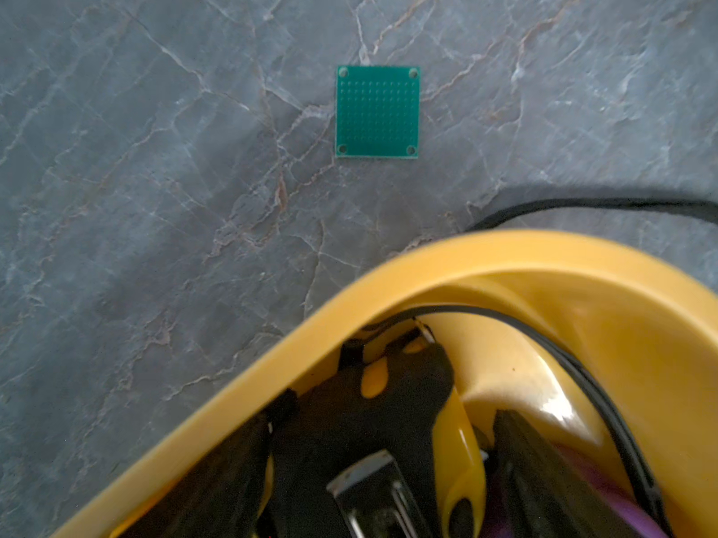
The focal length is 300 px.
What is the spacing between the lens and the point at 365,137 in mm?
107

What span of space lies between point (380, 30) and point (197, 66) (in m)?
0.066

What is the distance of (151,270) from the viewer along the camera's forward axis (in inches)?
4.62

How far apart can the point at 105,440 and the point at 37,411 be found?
0.096 feet

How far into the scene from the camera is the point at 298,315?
0.114m

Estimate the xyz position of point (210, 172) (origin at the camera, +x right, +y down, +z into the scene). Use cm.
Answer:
(-5.4, -3.3, 11.2)

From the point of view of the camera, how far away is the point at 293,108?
108mm

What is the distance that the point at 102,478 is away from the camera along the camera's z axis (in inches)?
4.95

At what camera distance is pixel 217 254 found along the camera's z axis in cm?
11.5

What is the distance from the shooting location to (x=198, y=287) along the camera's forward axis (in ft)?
0.382

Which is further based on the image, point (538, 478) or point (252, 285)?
point (252, 285)

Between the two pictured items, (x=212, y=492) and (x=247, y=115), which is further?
(x=247, y=115)

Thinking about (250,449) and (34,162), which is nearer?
(250,449)

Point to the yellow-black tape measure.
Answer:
[388, 405]

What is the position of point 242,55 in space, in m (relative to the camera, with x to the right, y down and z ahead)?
(-0.041, -0.071, 0.108)

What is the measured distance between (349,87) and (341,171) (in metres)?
0.027

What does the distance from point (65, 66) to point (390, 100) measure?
118mm

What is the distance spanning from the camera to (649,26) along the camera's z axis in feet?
0.315
